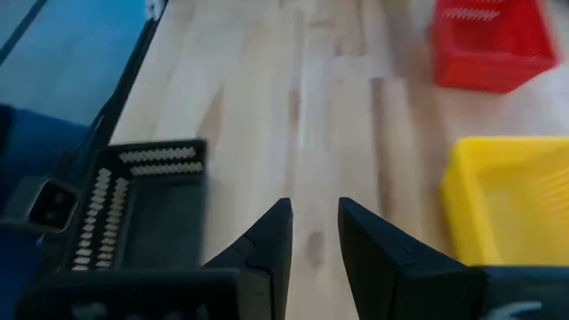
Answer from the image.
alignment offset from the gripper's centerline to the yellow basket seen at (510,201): 215 millimetres to the right; 85 millimetres down
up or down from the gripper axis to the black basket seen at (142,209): down
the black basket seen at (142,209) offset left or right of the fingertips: 163 millimetres to the left
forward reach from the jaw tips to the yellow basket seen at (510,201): 163 millimetres
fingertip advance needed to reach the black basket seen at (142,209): 165 millimetres
